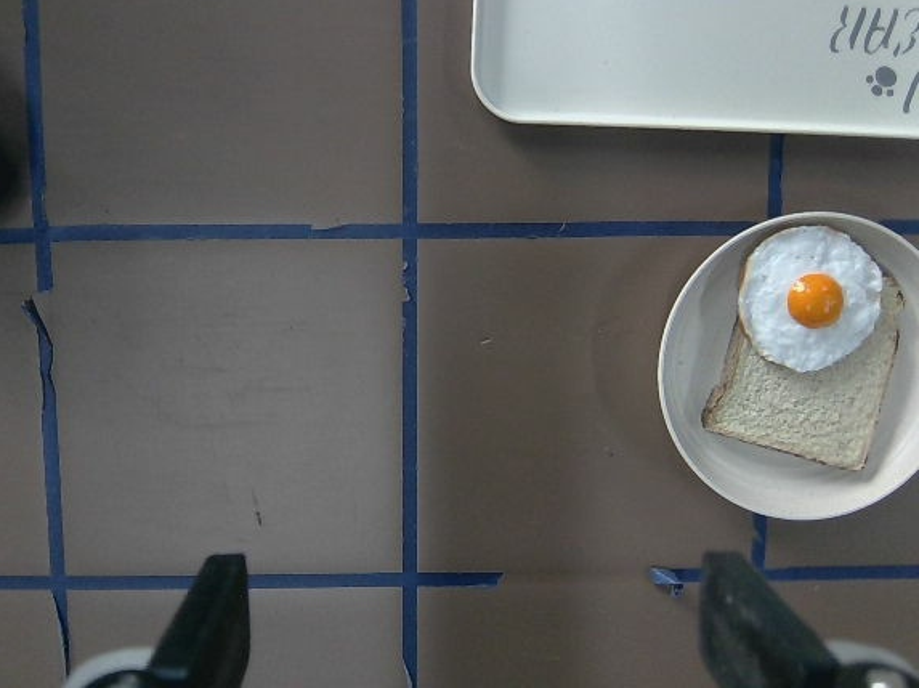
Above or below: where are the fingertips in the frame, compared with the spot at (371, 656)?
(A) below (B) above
(B) above
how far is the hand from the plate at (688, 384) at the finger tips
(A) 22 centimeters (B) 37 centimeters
(B) 37 centimeters
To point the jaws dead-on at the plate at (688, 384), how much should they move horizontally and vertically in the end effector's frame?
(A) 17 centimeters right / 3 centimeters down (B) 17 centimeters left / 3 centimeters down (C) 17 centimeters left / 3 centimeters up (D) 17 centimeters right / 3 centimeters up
(A) 17 centimeters right / 3 centimeters down
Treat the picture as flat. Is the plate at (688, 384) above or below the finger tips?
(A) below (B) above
(B) above
